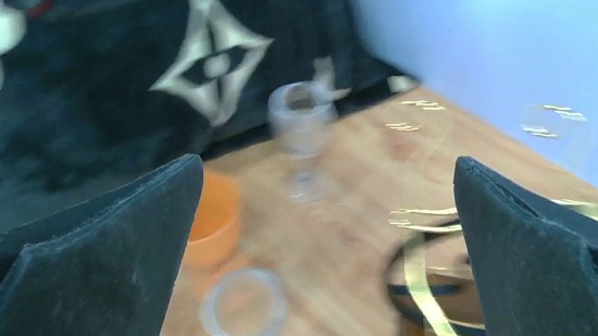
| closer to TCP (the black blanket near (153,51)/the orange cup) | the orange cup |
